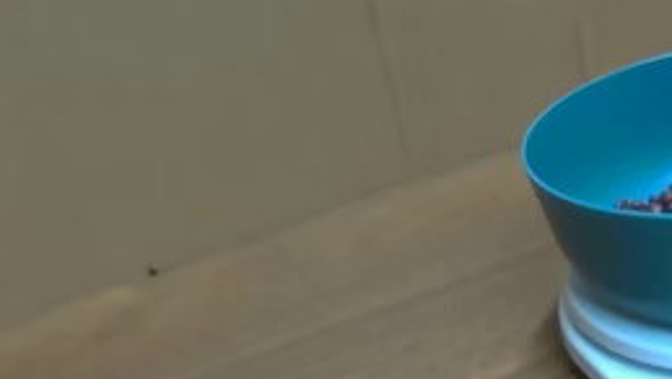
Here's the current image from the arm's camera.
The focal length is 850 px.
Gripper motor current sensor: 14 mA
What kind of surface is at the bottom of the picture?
A brown, wood-like surface
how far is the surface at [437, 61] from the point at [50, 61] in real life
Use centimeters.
about 25.9 cm
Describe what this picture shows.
A blue container with a pale base and some dark reddish bits inside stands at the right on a brown, wood-like surface, in front of a plain grey-brown backdrop.
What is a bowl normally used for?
Holding food or other items
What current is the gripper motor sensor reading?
The gripper motor current sensor reads 14 mA.
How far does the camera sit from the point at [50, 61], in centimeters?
about 55.9 cm
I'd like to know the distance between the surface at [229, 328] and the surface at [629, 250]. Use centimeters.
about 27.5 cm
